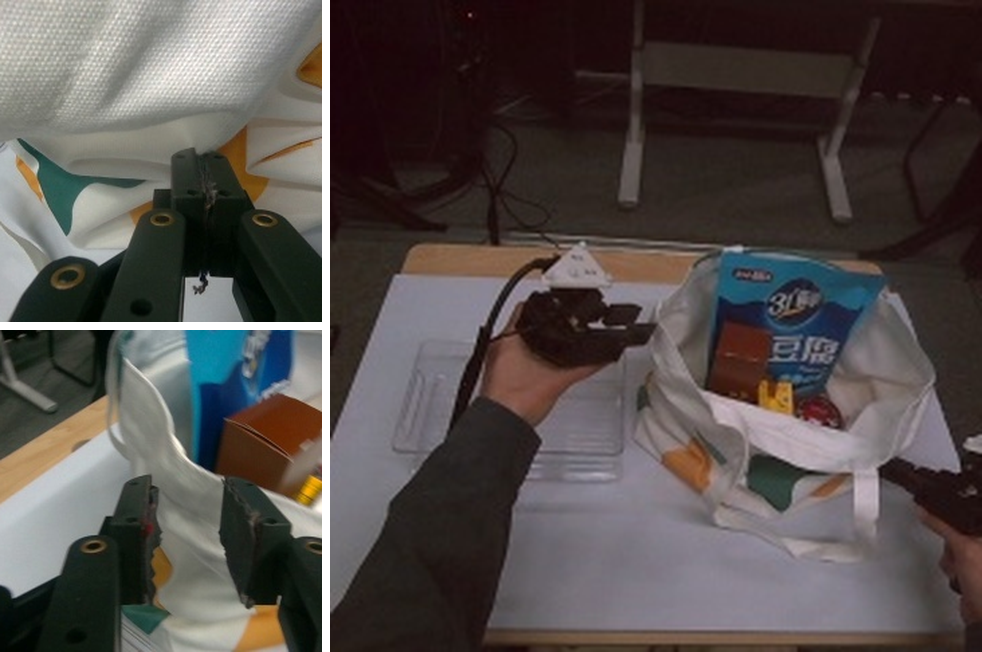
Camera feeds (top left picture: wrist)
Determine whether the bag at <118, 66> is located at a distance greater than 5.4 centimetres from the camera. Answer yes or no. yes
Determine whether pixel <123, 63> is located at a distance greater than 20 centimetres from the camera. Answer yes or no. no
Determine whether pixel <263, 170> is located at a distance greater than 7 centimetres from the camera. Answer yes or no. yes
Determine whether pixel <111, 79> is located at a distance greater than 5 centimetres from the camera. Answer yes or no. yes
